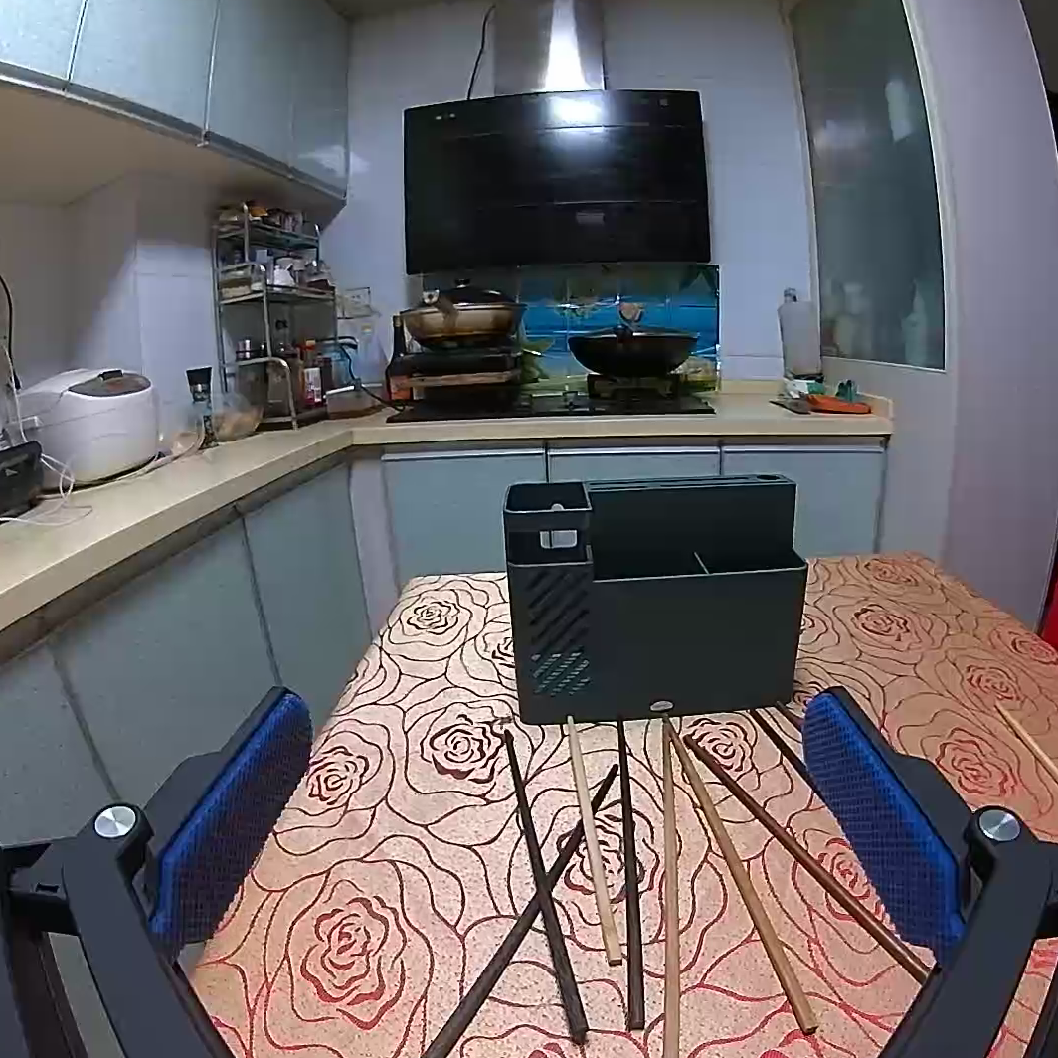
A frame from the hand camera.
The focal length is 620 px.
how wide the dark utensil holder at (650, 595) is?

20.6 cm

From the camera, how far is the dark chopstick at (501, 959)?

24.0 cm

